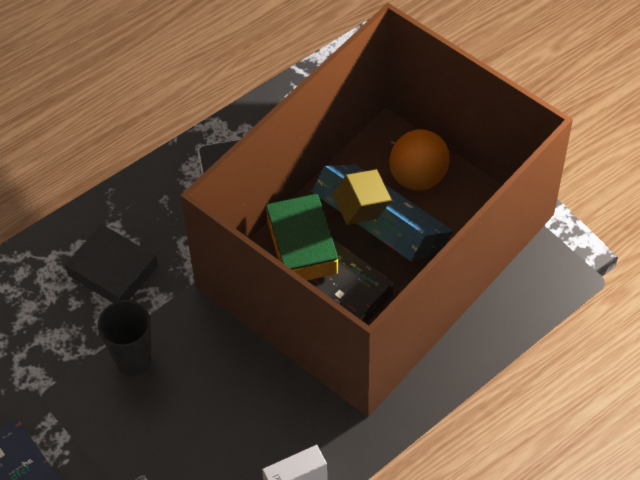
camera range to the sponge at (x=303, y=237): 6.7ft
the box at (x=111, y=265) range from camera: 6.9ft
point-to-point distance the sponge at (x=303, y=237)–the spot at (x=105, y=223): 1.0ft
